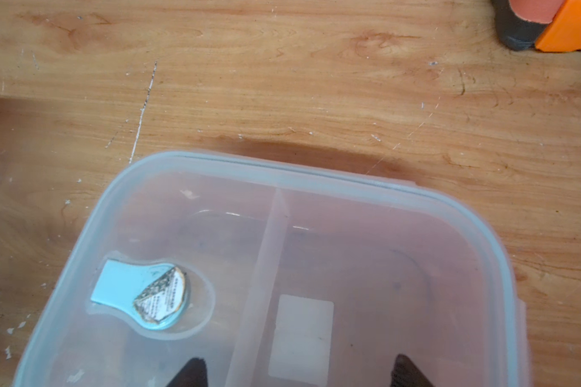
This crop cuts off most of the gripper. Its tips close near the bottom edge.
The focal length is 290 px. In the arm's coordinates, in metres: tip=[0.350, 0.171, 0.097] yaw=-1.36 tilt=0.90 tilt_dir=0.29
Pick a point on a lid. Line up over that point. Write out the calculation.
Lid: pixel (328, 271)
Where the gripper would land: (314, 362)
Offset right in the image ≈ 0.010 m
Offset up in the image ≈ 0.051 m
Image right, in the arm's axes = (cos(yaw), sin(yaw)) = (cos(-1.36), sin(-1.36)) = (0.209, -0.978)
Image up, in the arm's axes = (-sin(yaw), cos(yaw)) = (0.978, 0.209)
Move = offset right × image right + offset up × image up = 0.010 × (0.209, -0.978) + 0.051 × (0.978, 0.209) = (0.052, 0.001) m
New position = tip + move = (0.350, 0.171) + (0.052, 0.001) = (0.402, 0.172) m
Distance to move = √(0.052² + 0.001²) = 0.052 m
Lined up before the move (within 0.02 m)? 0.052 ≥ 0.02, so no
